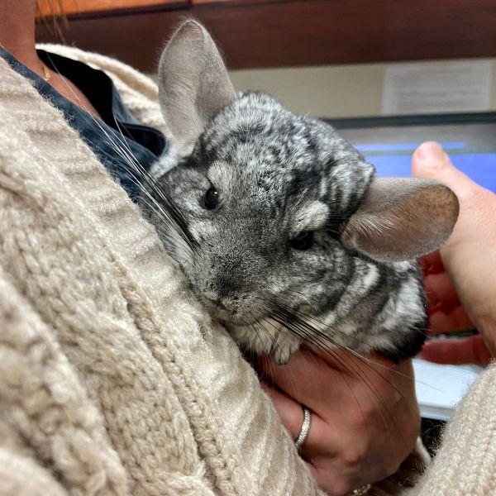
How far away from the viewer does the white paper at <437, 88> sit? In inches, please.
63.9
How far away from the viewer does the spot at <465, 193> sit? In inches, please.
39.8
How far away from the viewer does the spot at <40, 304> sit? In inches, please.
23.6
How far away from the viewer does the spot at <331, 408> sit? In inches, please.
35.3
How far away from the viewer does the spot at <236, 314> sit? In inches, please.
31.3
